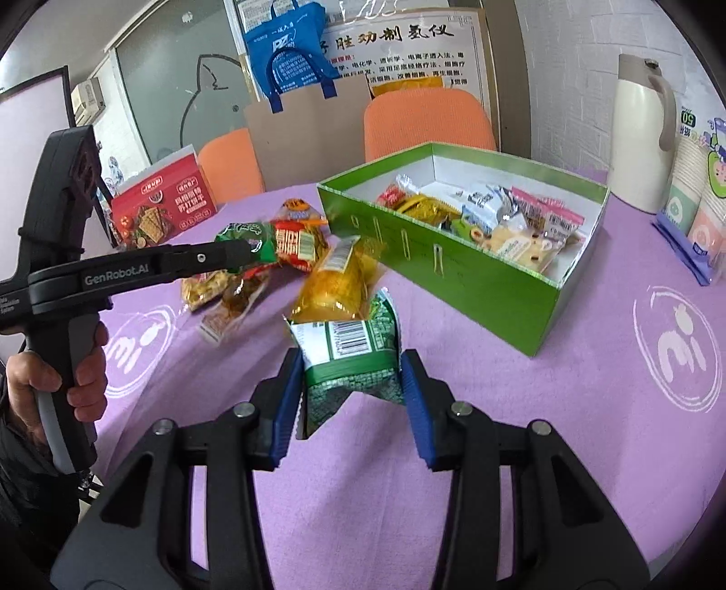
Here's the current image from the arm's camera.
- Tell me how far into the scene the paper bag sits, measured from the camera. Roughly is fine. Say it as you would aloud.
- Seventy-five centimetres.
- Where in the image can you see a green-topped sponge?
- Not in this picture.
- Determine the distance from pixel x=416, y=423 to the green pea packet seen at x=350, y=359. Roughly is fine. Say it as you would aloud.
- Four centimetres.
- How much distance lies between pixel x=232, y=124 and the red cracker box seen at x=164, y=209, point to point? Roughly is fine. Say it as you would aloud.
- Eighty-one centimetres.
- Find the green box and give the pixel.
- x=454, y=272
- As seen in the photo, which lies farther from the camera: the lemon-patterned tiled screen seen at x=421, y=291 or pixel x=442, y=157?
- Lemon-patterned tiled screen not visible.
